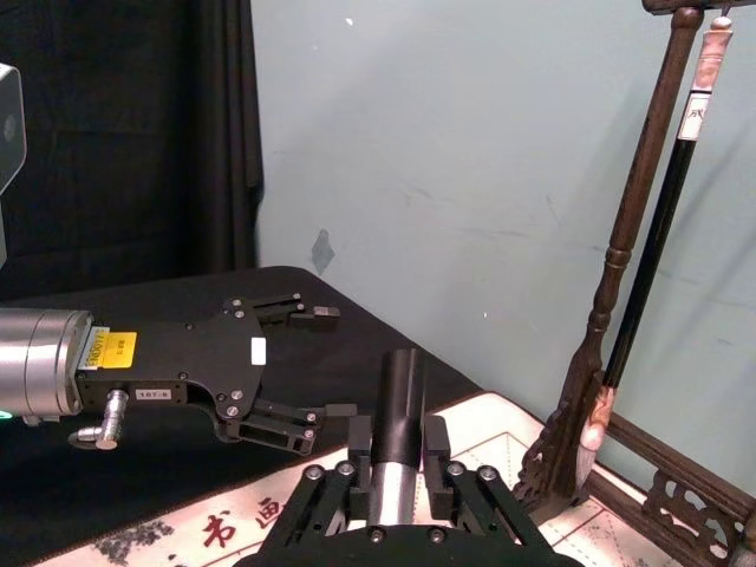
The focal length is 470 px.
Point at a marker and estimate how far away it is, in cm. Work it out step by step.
Pixel: (398, 408)
Endpoints: (373, 435), (421, 438)
Size in the image = sqrt((421 - 373)^2 + (438 - 435)^2) = 48 px
Real size: about 1.7 cm
Distance = focal length * real size / size in the image = 470 * 1.7 / 48 = 16.6 cm
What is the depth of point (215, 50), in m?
0.776
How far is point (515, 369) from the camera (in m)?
0.470
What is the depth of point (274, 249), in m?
0.886
